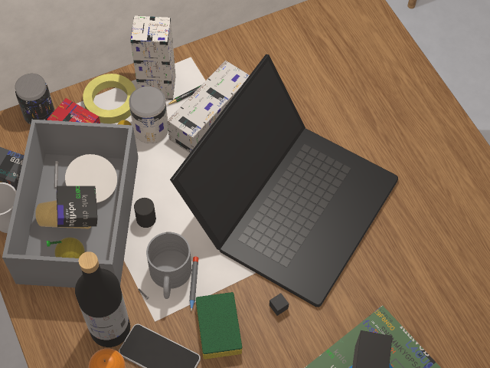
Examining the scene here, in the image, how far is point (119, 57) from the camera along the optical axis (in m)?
2.226

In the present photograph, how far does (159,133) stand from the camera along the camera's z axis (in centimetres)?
184.9

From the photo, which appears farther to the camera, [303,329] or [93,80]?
[93,80]

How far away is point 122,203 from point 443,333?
0.652 meters

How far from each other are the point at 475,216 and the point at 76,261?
0.797 meters

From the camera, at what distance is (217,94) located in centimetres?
185.0

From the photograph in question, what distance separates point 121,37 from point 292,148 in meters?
0.580

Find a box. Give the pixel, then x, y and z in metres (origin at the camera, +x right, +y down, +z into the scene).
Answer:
[154,54], at (-0.183, -0.261, 1.794)

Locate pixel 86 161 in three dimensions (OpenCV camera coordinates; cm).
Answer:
(-31.9, -4.6, 179.7)

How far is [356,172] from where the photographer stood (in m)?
1.833

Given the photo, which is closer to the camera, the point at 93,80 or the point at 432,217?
the point at 432,217

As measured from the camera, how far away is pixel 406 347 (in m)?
1.632

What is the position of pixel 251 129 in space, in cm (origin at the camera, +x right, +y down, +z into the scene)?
(1.3, -10.6, 175.1)

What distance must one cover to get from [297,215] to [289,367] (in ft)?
1.014

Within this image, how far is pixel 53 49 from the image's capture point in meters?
2.096

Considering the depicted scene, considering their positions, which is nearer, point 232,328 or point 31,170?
point 232,328

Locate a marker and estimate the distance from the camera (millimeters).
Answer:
(194,281), 1707 millimeters

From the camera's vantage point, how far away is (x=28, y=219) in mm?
1748

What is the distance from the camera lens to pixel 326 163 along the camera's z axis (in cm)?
184.2
